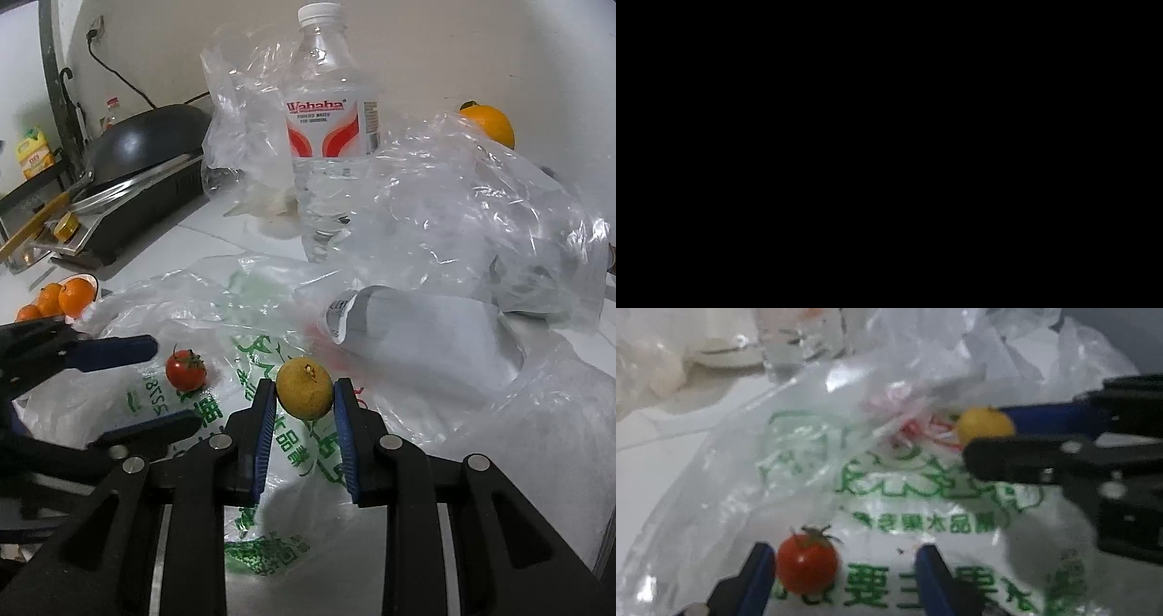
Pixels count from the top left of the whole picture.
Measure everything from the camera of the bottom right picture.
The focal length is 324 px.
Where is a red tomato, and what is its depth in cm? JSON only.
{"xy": [806, 565], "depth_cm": 12.8}
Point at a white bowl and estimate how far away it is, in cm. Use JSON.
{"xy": [729, 355], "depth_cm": 26.8}
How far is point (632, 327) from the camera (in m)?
0.176
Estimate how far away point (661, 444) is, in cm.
23.7
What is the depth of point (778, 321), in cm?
19.4
